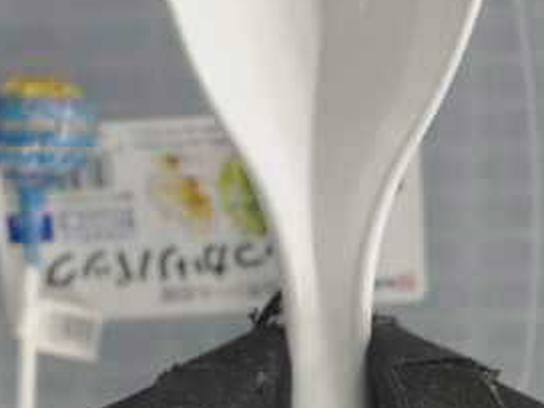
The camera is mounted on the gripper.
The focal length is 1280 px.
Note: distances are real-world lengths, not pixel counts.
The direct distance between the spot at pixel [237, 268] and the spot at pixel [13, 147] works out to 0.069 m.
The distance from the spot at pixel [368, 208] to the spot at pixel [430, 260] is 0.194 m.
Relative to the camera, the spot at pixel [512, 81] sits at a depth of 0.345 m.
The spot at pixel [368, 208] has a depth from the camera of 0.160 m.
Judging by eye, the spot at pixel [430, 260] is 0.351 m from the camera.
